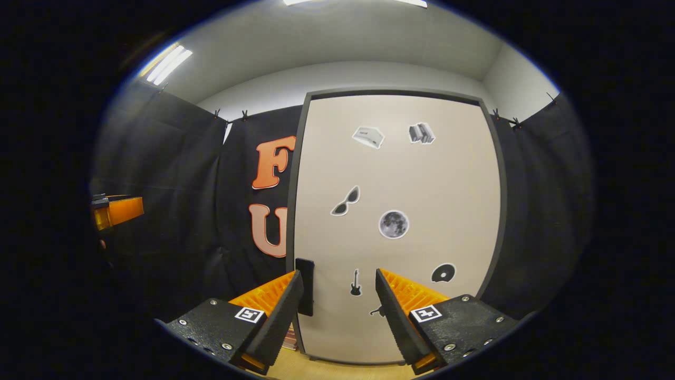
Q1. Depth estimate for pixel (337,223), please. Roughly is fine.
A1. Approx. 12 in

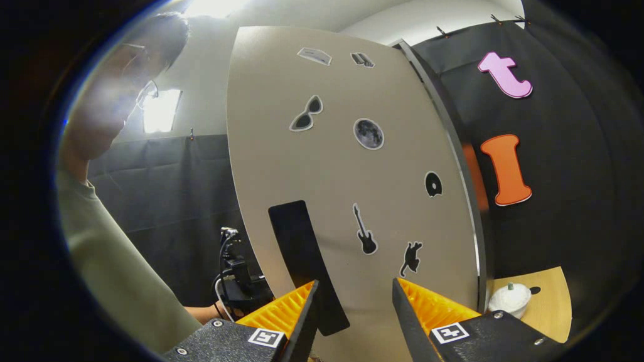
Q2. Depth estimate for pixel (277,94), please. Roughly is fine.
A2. Approx. 8 in

